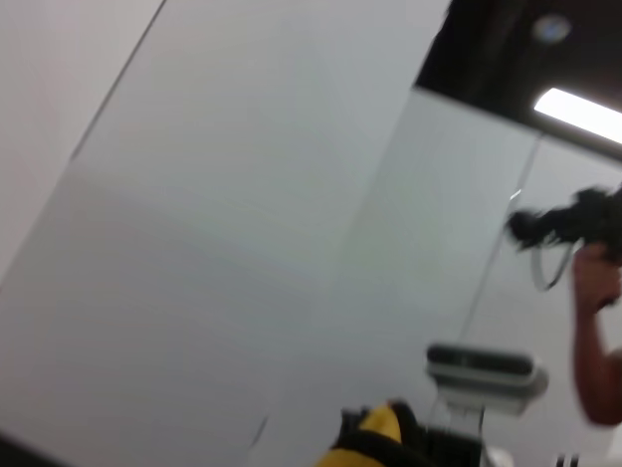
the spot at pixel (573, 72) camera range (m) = 4.11
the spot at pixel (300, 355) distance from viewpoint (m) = 1.38
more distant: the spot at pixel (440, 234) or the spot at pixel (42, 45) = spot at pixel (440, 234)
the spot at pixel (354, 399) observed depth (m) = 1.35
